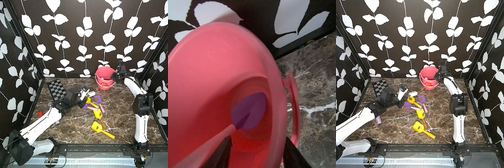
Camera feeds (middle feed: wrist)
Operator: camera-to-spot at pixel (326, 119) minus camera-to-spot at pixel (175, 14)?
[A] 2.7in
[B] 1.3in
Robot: [B]
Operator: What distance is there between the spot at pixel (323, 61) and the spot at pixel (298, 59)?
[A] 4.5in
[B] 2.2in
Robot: [B]
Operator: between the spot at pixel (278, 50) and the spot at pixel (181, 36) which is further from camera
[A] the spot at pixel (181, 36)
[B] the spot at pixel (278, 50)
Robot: [B]
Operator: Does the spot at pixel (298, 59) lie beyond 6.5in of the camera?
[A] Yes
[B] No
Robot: [A]
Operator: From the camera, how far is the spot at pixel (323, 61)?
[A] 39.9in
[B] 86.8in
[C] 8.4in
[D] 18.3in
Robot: [C]
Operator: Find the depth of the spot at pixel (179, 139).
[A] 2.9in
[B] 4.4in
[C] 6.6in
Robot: [C]
